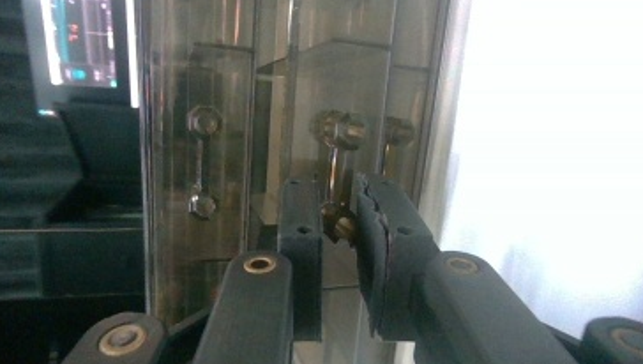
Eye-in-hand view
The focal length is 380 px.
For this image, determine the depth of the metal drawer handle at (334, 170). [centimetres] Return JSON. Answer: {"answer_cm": 12.0}
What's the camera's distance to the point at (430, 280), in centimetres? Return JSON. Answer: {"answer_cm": 6.7}
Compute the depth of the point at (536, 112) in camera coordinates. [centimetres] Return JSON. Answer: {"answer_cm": 11.0}
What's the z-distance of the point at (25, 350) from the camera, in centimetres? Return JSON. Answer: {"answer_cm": 120.3}
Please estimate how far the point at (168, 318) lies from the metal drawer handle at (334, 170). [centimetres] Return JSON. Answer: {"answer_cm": 7.1}
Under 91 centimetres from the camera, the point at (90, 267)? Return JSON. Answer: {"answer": false}
